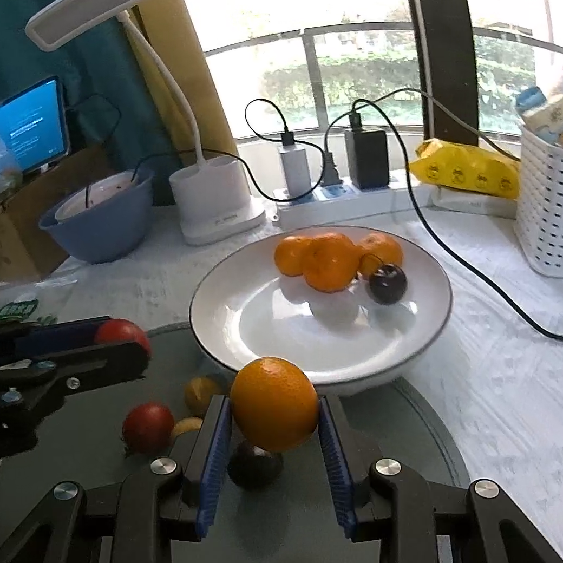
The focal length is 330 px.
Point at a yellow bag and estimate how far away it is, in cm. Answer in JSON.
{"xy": [454, 165], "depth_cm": 29.8}
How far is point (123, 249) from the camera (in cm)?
37.8
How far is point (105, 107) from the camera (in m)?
0.417
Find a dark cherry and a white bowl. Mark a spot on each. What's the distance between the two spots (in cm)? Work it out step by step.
Dark cherry: pixel (387, 283), depth ≈ 21.3 cm
White bowl: pixel (108, 188), depth ≈ 40.8 cm
Gap in the image plane ≈ 35.0 cm
Depth gap = 40.8 - 21.3 = 19.5 cm
Distance = √(gap in the image plane² + depth gap²) = √(35.0² + 19.5²) = 40.1 cm
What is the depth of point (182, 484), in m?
0.075
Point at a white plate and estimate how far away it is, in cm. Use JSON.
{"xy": [352, 344], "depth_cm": 20.6}
